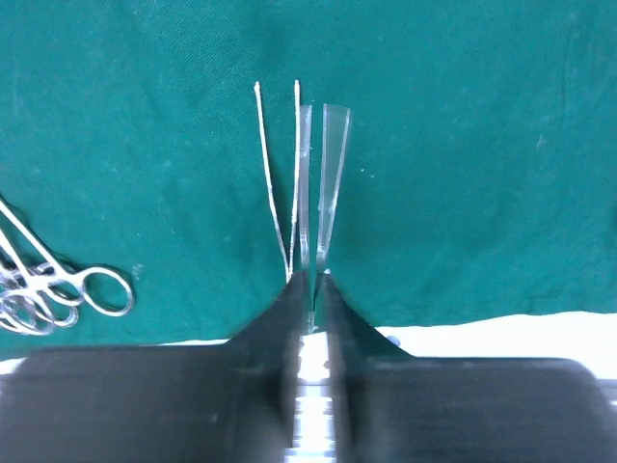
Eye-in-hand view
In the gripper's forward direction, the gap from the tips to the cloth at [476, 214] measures 2.6 cm.
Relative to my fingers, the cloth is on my right.
